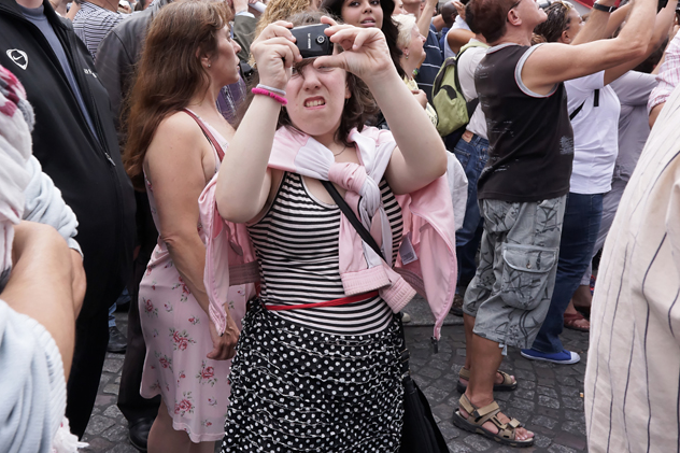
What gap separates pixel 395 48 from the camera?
3.65 m

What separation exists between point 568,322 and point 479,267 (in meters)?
1.59

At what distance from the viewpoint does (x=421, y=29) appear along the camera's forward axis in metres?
5.18

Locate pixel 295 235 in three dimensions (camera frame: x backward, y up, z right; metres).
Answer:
(-1.86, -0.03, -0.15)

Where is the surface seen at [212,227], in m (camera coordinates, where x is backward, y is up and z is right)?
(-1.86, 0.00, -0.42)

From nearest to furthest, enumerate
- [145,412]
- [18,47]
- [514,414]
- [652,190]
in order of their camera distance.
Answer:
1. [652,190]
2. [18,47]
3. [145,412]
4. [514,414]

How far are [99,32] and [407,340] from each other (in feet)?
10.8

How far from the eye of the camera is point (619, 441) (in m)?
1.06

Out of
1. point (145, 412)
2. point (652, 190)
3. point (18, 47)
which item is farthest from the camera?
point (145, 412)

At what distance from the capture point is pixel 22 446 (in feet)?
2.14

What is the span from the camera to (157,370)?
239 cm

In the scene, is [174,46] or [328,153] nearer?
[328,153]

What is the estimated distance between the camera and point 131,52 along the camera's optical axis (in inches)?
124

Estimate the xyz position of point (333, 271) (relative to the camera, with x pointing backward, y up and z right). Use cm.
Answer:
(-189, -15, -2)

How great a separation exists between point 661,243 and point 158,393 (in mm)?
2139

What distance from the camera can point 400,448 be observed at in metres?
2.08

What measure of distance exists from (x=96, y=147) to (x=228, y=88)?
166 centimetres

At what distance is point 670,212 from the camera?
909 mm

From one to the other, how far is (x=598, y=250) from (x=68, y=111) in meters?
4.80

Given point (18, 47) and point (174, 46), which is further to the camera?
point (174, 46)

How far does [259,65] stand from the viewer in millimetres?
1626

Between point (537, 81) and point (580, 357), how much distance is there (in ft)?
7.17

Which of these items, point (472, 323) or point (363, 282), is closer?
point (363, 282)
